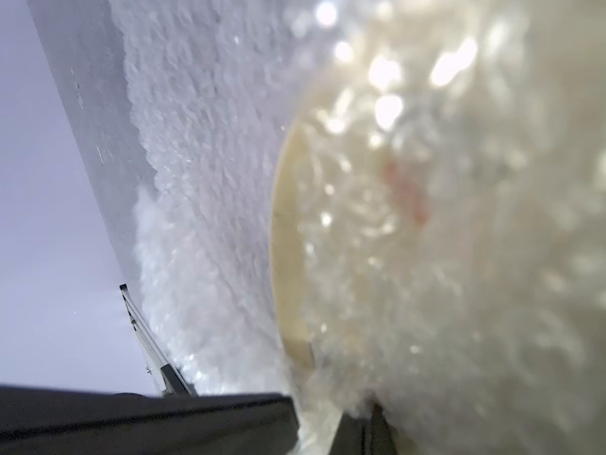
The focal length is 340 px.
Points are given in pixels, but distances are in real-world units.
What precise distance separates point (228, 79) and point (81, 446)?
0.088 meters

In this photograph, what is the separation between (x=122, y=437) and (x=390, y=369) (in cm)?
6.1

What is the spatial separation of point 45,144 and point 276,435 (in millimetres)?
528

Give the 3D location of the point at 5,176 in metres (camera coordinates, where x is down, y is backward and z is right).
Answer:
(-0.057, -0.480, -0.358)

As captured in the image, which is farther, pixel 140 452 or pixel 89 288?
pixel 89 288

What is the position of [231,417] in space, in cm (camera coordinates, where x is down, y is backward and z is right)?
(4.6, -9.1, -1.8)

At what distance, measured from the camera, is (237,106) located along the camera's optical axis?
100 mm

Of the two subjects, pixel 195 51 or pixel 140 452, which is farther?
pixel 195 51

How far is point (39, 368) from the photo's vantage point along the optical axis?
22.10 inches

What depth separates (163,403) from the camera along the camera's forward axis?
0.091 m

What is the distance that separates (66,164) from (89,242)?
0.105m

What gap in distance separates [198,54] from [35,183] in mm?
492

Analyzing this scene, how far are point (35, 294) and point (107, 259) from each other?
0.091m

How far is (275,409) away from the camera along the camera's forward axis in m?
0.097

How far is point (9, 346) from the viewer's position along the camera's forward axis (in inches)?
20.70

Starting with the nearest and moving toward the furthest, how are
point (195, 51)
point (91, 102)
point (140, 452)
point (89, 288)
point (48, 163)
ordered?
point (140, 452), point (195, 51), point (91, 102), point (48, 163), point (89, 288)

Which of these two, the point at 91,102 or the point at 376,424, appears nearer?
the point at 376,424

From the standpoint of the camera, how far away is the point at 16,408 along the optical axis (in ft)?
0.279

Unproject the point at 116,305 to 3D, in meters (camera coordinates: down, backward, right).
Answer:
(0.118, -0.599, -0.294)

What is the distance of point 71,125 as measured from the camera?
0.485m

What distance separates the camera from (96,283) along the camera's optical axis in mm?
569

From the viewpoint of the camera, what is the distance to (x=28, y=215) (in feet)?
1.640

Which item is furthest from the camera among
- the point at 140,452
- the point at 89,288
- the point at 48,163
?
the point at 89,288
